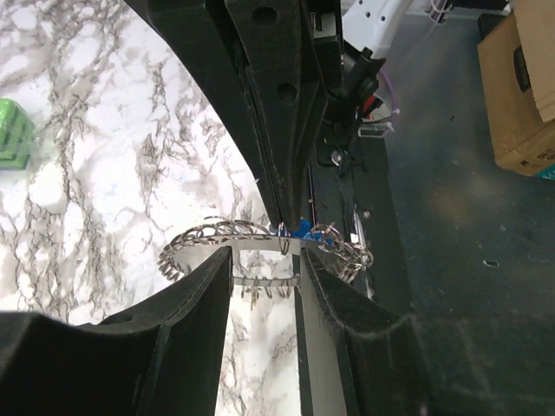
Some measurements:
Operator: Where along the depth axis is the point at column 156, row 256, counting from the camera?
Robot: 44.3 centimetres
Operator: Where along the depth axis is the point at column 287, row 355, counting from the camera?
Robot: 41.6 centimetres
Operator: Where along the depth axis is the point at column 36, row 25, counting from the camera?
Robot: 56.3 centimetres
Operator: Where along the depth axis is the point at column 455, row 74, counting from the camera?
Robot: 63.9 centimetres
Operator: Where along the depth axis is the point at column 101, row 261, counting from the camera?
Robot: 43.1 centimetres
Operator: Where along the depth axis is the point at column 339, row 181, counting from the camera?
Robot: 52.0 centimetres
